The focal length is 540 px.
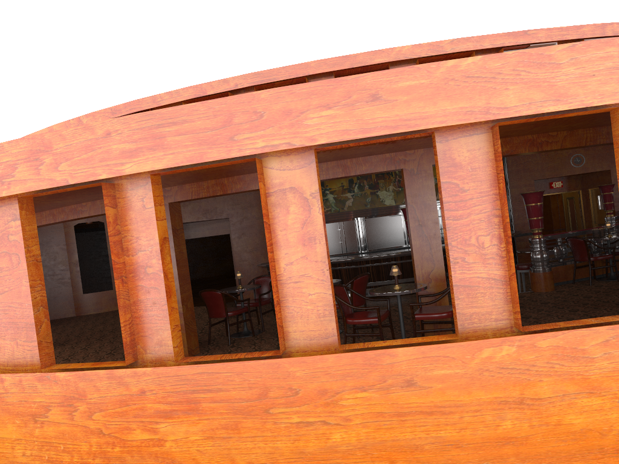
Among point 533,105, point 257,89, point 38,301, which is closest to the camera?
point 533,105

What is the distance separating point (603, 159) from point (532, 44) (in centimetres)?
1017

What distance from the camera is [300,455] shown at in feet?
12.6

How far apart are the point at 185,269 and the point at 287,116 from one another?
13.0 feet

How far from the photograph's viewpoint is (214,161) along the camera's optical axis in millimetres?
4078

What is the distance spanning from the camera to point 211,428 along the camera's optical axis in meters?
3.96

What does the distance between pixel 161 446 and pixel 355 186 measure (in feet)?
40.5

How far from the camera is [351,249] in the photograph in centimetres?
1600

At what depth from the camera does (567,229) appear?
17.3m

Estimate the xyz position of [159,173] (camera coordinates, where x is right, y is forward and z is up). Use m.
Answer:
(-1.13, 4.03, 0.50)

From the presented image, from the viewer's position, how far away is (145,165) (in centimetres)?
397

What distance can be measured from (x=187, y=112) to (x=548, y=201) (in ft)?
56.9

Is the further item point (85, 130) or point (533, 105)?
point (85, 130)

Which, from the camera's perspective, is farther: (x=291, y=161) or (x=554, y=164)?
(x=554, y=164)

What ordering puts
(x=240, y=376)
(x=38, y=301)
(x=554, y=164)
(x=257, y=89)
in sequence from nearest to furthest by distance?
(x=240, y=376)
(x=38, y=301)
(x=257, y=89)
(x=554, y=164)

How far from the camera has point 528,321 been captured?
666 cm

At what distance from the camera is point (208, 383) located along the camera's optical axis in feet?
13.0

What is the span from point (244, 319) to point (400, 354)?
15.7 feet

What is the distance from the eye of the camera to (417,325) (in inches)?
287

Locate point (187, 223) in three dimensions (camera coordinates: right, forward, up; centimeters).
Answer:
(-355, 1563, 45)

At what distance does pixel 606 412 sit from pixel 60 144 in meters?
4.41

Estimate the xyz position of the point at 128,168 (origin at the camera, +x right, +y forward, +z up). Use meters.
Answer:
(-1.35, 4.01, 0.53)

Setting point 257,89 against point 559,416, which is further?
point 257,89
